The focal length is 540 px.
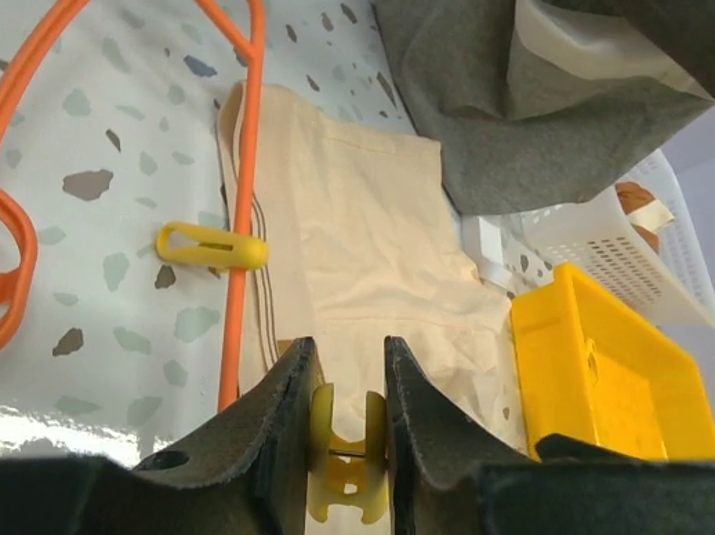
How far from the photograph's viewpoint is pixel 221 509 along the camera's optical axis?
55 mm

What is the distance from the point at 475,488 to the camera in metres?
0.039

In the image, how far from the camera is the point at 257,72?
0.243 metres

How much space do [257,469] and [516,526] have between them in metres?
0.049

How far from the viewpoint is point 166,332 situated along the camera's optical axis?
0.751 ft

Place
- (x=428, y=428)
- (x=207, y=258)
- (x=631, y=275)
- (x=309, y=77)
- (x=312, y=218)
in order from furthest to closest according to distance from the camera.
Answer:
(x=631, y=275) > (x=309, y=77) > (x=312, y=218) > (x=207, y=258) > (x=428, y=428)

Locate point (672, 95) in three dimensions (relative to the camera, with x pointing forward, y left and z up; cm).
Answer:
(35.6, -21.7, 11.8)

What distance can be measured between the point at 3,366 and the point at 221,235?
0.280ft

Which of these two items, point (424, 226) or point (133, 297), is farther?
point (424, 226)

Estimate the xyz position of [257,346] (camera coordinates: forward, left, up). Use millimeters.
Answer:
(258, 47, -38)

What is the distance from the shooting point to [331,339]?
29.0 cm

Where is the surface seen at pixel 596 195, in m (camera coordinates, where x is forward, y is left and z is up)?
(0.413, -0.188, 0.057)

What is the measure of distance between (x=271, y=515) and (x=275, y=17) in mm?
347

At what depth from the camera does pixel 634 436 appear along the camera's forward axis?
57.5 cm

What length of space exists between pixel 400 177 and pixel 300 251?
5.32 inches

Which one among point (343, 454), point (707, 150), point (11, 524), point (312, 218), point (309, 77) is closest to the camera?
point (11, 524)

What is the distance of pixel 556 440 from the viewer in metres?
0.237

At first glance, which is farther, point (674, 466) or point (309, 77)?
point (309, 77)

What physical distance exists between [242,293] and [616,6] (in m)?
0.281

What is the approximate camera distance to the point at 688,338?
773 millimetres

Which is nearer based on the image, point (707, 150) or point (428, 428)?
point (428, 428)

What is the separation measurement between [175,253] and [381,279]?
144 mm

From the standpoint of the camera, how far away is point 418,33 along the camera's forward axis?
42.3cm
